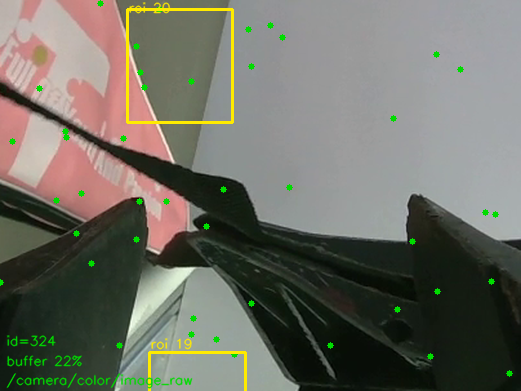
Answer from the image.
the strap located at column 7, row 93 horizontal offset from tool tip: Left by 14.2 cm
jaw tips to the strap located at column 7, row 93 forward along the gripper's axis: 10.9 cm
